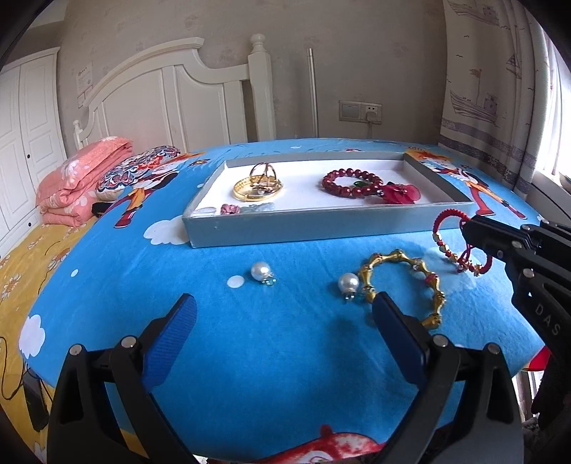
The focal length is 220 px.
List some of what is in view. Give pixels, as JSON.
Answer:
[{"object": "gold bangle", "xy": [403, 285]}]

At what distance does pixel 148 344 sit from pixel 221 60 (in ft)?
3.40

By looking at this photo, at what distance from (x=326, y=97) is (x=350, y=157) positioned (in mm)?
607

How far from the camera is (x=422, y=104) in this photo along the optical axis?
0.65 m

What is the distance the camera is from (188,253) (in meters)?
0.19

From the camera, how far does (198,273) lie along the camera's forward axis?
0.544 ft

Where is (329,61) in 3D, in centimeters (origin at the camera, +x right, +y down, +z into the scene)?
(17.3, -67.0, 64.6)

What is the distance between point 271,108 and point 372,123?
0.41 meters

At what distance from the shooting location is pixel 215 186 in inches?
10.29

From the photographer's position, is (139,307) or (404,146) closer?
(139,307)

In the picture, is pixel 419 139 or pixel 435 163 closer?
pixel 435 163

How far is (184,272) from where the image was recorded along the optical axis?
6.61 inches

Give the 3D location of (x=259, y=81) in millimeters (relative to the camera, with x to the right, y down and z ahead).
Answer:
(-94, -580, 686)

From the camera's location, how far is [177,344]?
84 millimetres

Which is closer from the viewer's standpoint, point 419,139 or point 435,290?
point 435,290

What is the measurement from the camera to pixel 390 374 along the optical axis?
0.09 m

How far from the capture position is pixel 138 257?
187mm

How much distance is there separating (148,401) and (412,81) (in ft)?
3.37
